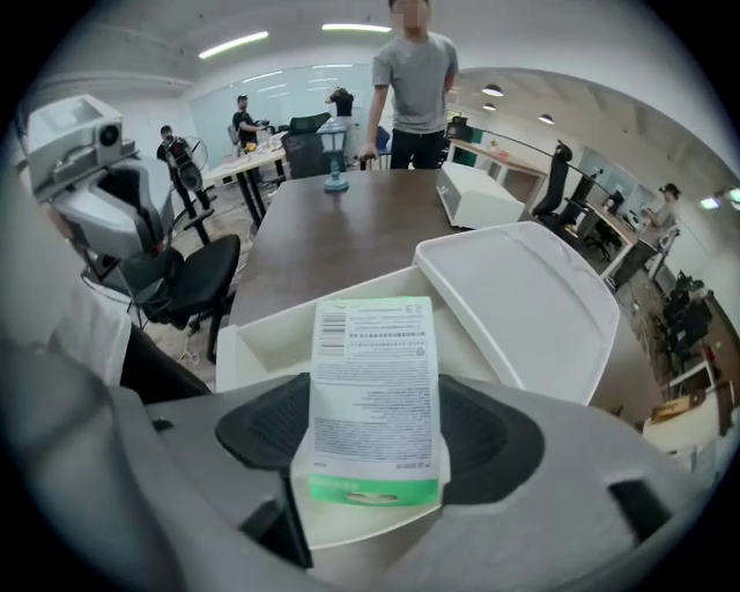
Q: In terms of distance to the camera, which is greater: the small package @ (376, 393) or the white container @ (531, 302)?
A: the white container
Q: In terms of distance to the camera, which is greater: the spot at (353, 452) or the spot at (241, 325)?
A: the spot at (241, 325)
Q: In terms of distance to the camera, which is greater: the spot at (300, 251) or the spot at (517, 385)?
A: the spot at (300, 251)
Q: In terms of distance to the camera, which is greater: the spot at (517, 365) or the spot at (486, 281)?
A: the spot at (486, 281)
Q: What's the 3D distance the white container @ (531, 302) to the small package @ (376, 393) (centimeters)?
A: 15.3cm
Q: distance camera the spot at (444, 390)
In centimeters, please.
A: 7.5cm
